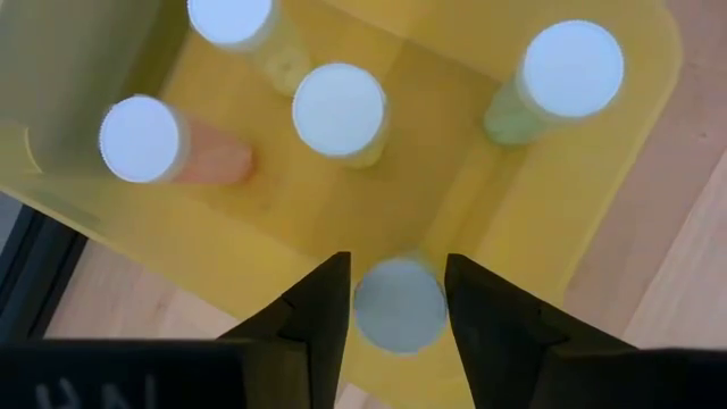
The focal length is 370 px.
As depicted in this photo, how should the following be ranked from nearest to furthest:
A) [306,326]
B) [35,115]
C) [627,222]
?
[306,326]
[35,115]
[627,222]

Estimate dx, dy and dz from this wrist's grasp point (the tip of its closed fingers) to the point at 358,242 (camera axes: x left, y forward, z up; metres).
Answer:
(0.014, 0.056, 0.004)

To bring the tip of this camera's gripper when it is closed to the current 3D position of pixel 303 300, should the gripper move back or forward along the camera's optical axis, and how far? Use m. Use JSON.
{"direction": "back", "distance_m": 0.036}

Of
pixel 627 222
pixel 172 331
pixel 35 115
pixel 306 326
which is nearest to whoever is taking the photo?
pixel 306 326

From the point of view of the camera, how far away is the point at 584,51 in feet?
0.311

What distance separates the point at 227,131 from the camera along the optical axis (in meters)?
0.171

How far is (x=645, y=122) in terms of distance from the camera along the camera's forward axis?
0.154 metres

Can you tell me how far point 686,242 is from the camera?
0.152 meters

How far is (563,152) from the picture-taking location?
15.7 centimetres

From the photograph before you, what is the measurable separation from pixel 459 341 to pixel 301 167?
4.16 inches

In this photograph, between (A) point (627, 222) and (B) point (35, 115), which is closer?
(B) point (35, 115)

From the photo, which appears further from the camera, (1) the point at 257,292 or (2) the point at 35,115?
(1) the point at 257,292

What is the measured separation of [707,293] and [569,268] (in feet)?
0.183

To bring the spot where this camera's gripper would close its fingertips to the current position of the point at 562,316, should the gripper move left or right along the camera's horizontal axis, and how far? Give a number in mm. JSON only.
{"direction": "right", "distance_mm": 26}

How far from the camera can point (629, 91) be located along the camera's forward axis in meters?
0.154

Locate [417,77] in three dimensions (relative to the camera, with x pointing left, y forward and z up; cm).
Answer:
(-2.3, 16.3, 5.8)

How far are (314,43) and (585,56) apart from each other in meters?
0.115

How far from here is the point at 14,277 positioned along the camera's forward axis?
16.5cm

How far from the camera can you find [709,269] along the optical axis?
5.94 inches

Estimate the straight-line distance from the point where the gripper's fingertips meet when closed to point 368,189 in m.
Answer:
0.063

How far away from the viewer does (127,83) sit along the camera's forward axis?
164 mm

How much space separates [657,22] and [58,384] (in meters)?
0.216

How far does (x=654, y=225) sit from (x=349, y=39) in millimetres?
155

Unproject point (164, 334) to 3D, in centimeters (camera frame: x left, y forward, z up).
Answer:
(9.8, 17.6, -6.1)

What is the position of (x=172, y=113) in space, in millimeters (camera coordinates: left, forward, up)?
(57, 107, 28)

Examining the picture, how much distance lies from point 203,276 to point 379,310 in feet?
0.353

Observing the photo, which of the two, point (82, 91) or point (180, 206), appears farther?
point (180, 206)
